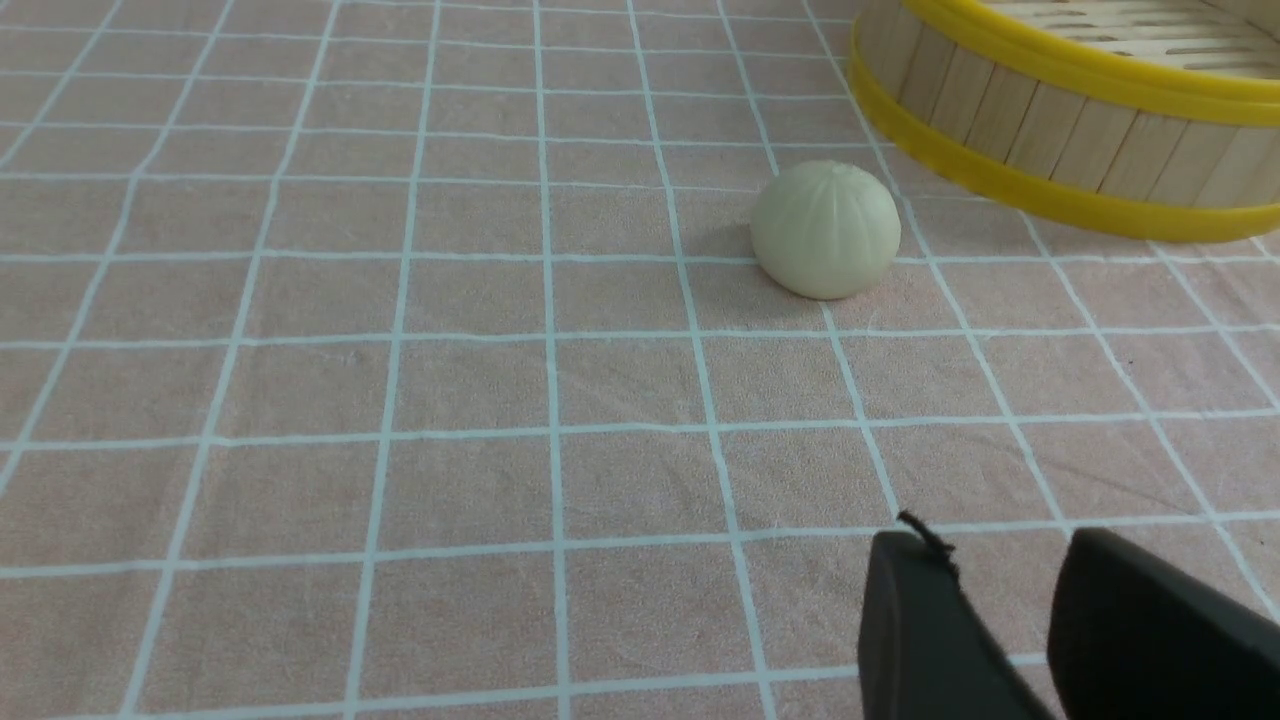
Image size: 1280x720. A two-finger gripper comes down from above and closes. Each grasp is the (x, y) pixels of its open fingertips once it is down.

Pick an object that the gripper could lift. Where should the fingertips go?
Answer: [[730, 211], [905, 299]]

